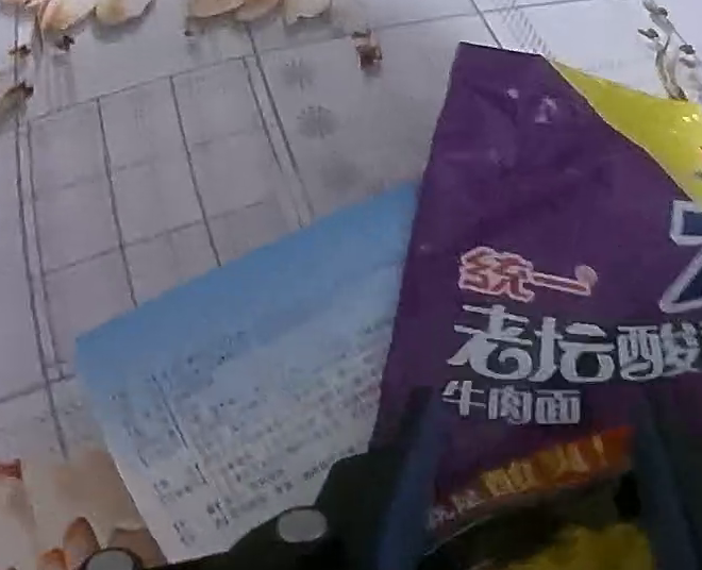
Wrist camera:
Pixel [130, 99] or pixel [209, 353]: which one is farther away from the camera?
Pixel [130, 99] is further away.

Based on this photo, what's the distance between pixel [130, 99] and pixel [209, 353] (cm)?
My estimate is 12.5 cm.

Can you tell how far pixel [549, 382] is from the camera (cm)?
12.2 cm.

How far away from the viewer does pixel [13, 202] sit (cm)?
That's 20.7 cm.

